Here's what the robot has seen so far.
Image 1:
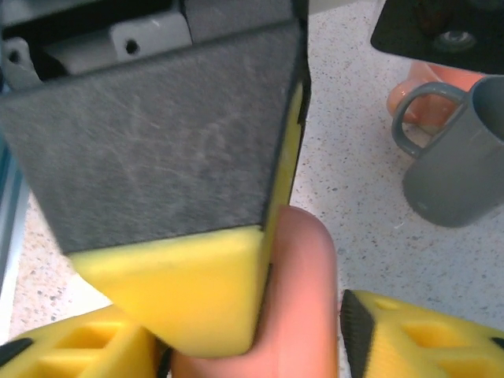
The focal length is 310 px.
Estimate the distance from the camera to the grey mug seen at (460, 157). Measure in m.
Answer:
0.225 metres
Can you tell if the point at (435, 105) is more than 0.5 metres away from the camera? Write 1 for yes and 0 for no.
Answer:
0
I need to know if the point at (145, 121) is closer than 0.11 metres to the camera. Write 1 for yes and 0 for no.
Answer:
1
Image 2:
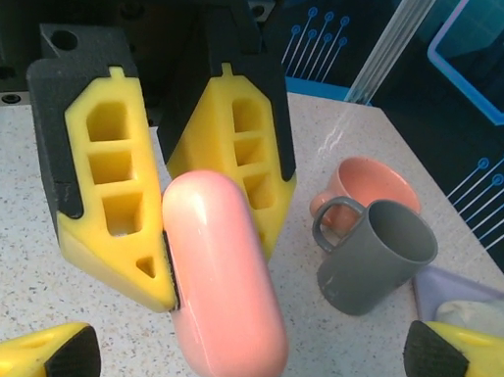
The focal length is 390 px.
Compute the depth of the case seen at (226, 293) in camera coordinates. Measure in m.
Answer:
0.088 metres
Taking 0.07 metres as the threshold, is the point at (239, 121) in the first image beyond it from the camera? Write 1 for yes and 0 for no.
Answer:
0
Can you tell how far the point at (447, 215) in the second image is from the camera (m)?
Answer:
0.641 metres
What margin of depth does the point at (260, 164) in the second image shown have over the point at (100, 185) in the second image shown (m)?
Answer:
0.024 metres
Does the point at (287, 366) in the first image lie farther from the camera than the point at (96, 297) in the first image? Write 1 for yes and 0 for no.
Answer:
0
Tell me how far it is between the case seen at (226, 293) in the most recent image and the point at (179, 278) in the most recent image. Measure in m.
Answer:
0.016 metres
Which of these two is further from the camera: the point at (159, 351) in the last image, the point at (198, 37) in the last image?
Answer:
the point at (159, 351) in the last image
